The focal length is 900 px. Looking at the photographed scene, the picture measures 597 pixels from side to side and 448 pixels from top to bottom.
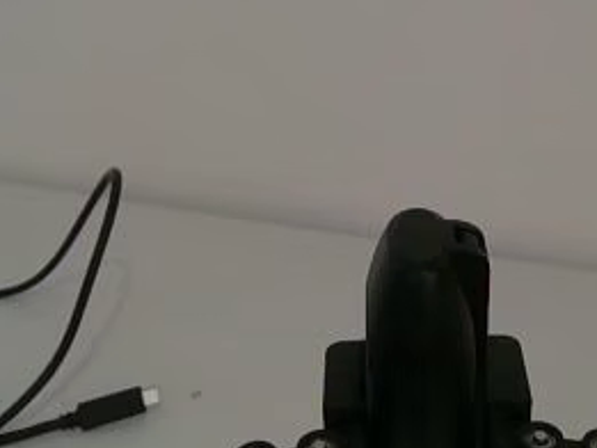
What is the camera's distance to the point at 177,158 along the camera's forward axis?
61.6 centimetres

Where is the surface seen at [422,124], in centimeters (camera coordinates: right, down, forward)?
(7.7, -6.2, 55.0)

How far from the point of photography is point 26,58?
0.609 m

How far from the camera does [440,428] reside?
153mm

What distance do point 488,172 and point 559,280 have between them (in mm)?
80

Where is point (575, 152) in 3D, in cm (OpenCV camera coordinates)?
(16.7, -4.3, 53.0)

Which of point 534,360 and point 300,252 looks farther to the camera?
point 300,252

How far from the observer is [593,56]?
495 millimetres

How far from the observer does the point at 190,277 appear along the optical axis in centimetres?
53.6

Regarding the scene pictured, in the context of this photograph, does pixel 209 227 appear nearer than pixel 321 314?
No

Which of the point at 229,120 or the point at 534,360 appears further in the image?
the point at 229,120

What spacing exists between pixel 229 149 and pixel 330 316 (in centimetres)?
15.4

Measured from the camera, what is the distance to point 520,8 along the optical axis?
493 mm

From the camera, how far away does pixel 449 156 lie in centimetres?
55.6

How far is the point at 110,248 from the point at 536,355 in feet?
0.858

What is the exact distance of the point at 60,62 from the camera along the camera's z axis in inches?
23.74

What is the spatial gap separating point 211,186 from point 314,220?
74mm

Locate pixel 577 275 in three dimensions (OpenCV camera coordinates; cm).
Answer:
(16.7, 3.1, 52.7)

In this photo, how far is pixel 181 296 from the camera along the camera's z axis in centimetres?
52.3

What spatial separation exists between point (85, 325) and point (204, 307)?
2.55 inches

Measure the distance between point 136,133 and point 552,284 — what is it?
291mm
